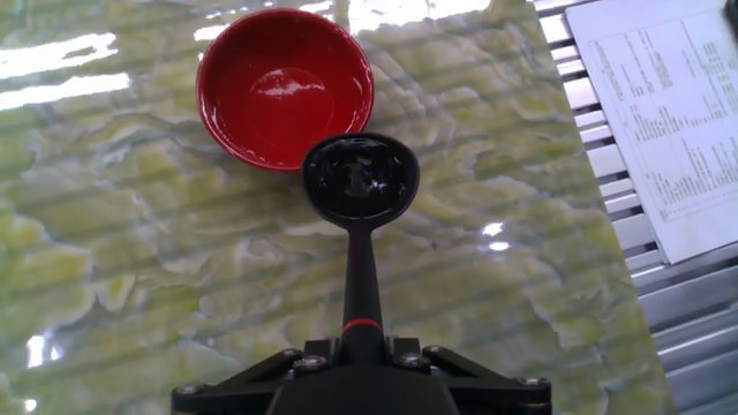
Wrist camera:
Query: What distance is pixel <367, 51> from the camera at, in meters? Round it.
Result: 0.56 meters.
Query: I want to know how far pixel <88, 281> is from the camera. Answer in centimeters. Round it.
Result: 48 centimeters.
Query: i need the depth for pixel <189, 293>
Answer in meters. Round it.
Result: 0.49 meters.
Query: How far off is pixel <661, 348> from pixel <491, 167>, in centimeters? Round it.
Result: 25 centimeters.
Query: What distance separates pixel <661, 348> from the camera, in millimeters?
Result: 524 millimeters.
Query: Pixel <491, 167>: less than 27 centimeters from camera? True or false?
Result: False.
